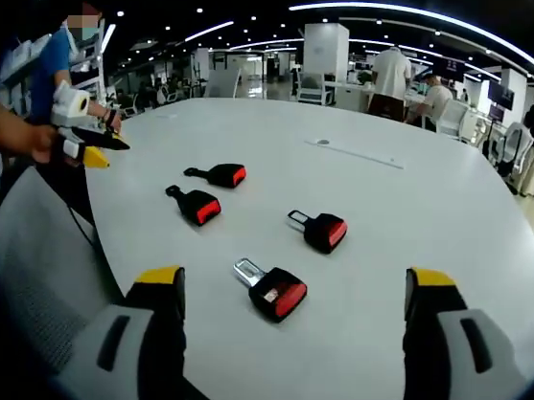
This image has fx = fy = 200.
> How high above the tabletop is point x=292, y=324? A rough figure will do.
0 cm
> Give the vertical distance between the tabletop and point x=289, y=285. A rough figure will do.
3 cm
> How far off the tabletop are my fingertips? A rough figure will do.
10 cm
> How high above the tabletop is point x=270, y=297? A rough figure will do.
3 cm
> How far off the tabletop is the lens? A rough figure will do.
22 cm
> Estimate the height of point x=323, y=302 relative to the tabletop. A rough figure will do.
0 cm
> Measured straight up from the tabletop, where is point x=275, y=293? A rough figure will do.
3 cm
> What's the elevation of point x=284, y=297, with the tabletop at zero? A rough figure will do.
3 cm
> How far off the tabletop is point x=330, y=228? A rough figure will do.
3 cm
